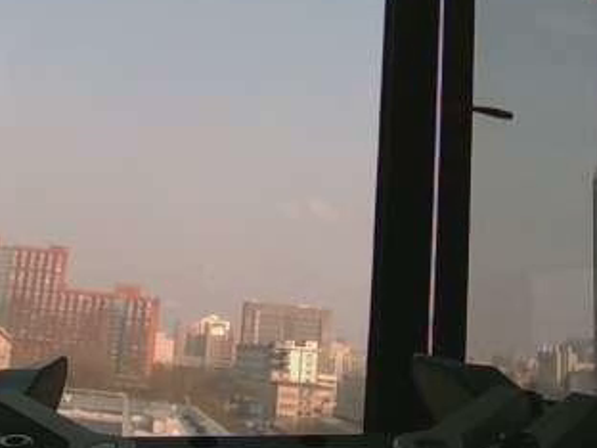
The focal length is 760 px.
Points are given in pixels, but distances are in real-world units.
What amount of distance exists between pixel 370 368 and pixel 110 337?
0.417 meters

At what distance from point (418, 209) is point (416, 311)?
0.550ft

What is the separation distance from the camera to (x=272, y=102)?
4.178 feet

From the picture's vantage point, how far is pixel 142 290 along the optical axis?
1174 millimetres

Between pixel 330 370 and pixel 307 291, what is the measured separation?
12.9 centimetres

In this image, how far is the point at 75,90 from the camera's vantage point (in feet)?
3.918

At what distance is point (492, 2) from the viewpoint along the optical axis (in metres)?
1.394

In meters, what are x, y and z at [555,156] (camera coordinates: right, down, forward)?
(0.442, -0.119, 1.376)

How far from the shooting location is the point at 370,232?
1.280m

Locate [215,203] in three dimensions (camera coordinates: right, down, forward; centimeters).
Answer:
(-13.6, -3.2, 122.4)

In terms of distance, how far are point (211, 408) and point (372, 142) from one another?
0.512m

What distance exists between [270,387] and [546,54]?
76.4 cm

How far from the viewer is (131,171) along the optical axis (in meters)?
1.197

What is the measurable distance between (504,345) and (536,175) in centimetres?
29.9

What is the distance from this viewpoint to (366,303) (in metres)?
1.262

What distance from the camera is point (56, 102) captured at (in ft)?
3.884

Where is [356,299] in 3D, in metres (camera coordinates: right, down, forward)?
(0.092, 0.122, 1.258)

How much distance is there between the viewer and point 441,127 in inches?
52.27
